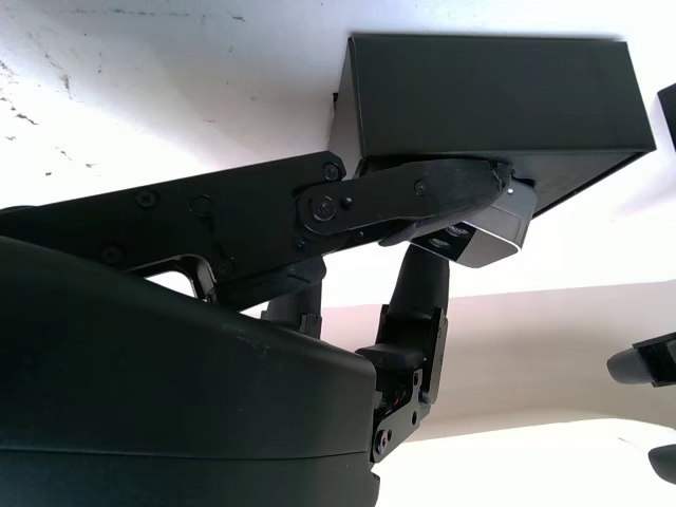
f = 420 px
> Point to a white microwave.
Not in view
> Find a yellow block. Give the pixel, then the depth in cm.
Not in the image
> The surface at 401,67 or the surface at 99,251: which one is farther away from the camera?
surface at 401,67
> Does this frame include the box?
Yes
